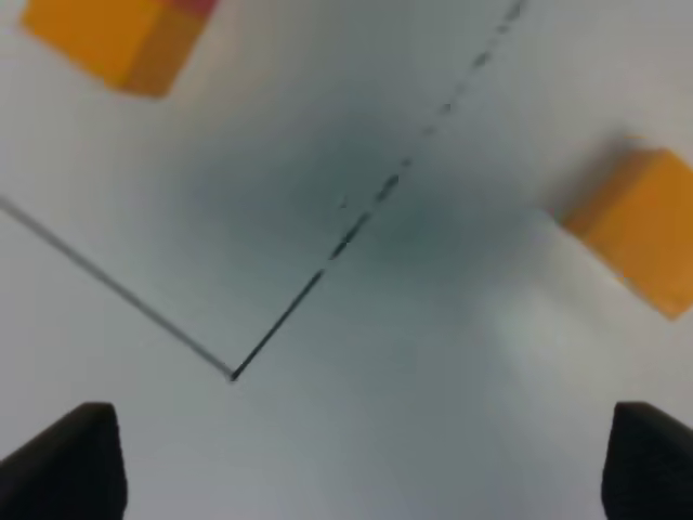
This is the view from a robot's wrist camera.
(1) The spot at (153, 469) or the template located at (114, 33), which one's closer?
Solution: The template located at (114, 33).
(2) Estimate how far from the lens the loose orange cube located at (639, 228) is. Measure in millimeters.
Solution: 226 mm.
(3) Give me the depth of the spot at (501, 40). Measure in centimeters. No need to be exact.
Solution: 24 cm.
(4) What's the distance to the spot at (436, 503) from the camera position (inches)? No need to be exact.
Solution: 11 in.
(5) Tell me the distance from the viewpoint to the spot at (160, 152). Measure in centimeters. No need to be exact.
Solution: 26 cm.
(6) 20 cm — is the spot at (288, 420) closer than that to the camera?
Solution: No.
